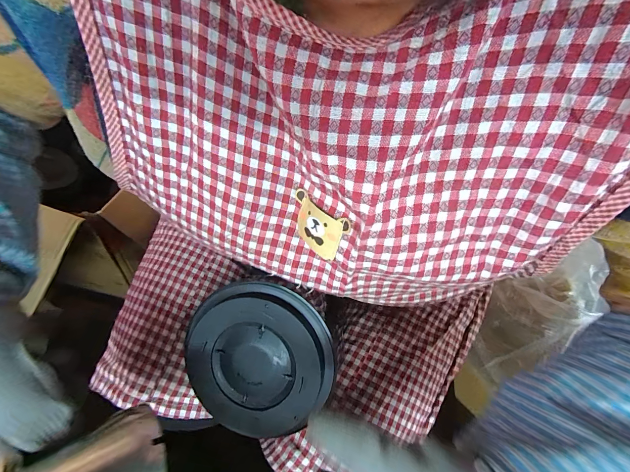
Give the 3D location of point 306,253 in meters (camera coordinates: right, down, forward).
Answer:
(-0.006, 0.013, 0.208)

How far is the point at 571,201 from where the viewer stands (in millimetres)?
134

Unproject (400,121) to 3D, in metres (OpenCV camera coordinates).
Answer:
(0.038, -0.051, 0.129)

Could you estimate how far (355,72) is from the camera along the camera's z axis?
12.9 cm

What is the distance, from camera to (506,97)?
12.9 centimetres

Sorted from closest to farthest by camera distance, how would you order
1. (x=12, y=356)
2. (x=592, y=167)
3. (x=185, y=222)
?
(x=592, y=167)
(x=12, y=356)
(x=185, y=222)

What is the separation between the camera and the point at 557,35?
11.4 cm

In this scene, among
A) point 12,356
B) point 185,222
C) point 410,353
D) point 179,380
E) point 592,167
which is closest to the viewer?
point 592,167

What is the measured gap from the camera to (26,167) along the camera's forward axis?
22.1 centimetres

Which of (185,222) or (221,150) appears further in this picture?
(185,222)

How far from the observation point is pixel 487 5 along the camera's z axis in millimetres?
112

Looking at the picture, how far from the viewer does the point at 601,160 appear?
119mm

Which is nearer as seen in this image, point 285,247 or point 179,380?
point 285,247

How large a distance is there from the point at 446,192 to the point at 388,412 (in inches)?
9.24

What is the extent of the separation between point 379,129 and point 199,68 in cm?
10.5

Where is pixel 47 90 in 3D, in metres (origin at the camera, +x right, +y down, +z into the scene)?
(-0.198, -0.108, 0.213)

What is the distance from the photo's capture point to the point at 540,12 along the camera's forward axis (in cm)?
11.5

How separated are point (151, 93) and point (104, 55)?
3.1 centimetres

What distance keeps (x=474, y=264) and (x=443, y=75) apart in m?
0.115

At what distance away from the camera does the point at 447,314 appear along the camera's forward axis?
1.125ft

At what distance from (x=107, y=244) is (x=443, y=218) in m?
0.513

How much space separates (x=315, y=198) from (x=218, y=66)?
90 mm

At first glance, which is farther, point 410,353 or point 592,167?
point 410,353
